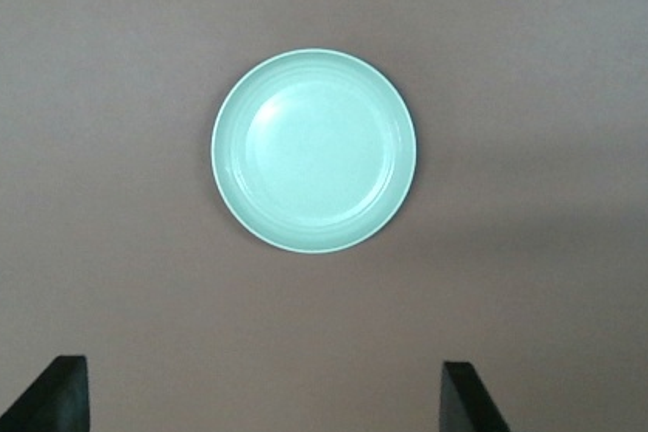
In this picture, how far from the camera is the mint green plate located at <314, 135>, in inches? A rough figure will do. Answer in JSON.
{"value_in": 24}
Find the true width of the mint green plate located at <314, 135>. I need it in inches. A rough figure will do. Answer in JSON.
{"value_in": 8}
